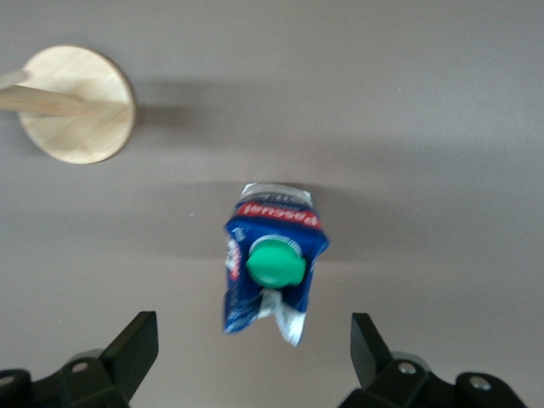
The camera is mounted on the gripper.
Q: Can you tell whether the round green cap is broader than 7 centimeters?
A: No
Q: How far does the camera sit from the round green cap?
A: 20.5 centimeters
